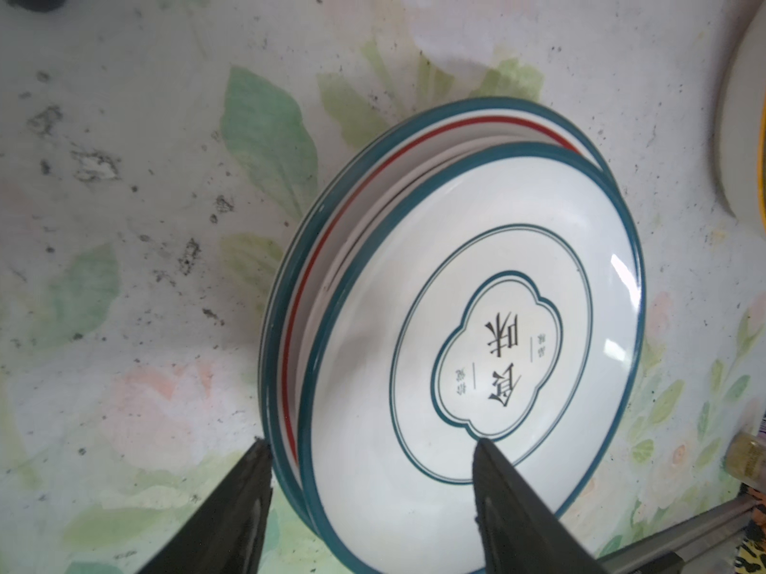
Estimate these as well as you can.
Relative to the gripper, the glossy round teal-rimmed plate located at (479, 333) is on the right.
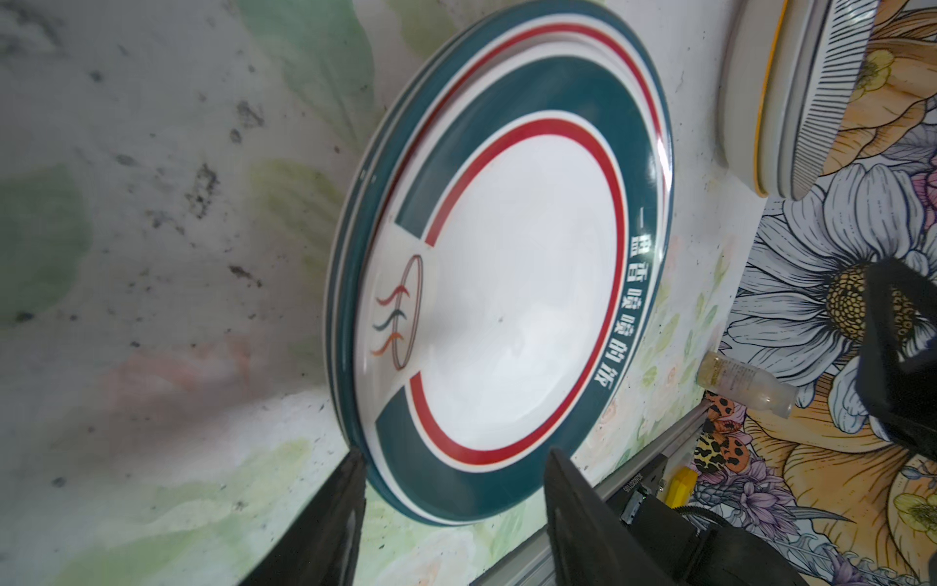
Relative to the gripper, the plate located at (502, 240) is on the right.
